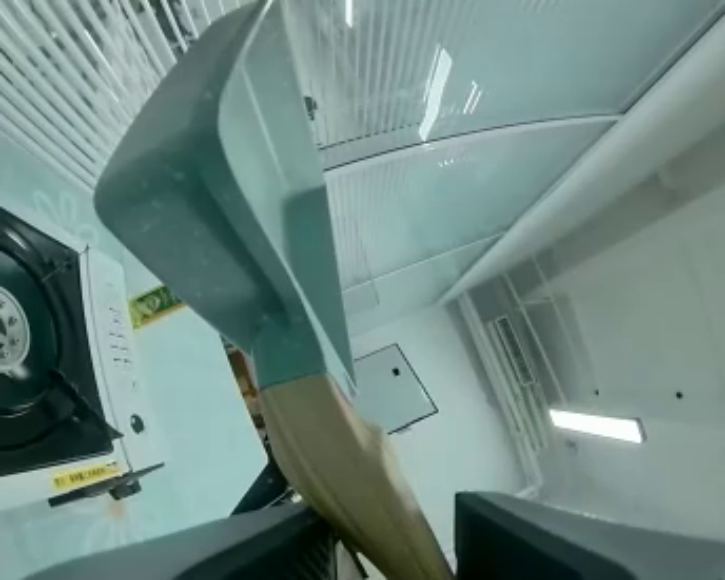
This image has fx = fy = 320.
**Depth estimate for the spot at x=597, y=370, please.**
2.61 metres

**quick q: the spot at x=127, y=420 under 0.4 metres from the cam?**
yep

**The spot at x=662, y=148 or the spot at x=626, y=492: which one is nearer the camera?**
the spot at x=662, y=148

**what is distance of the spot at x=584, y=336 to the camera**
2.69 metres

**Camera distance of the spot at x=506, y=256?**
2.63 metres

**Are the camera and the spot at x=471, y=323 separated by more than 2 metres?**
yep

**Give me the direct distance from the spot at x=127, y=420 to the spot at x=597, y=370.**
3.54 metres

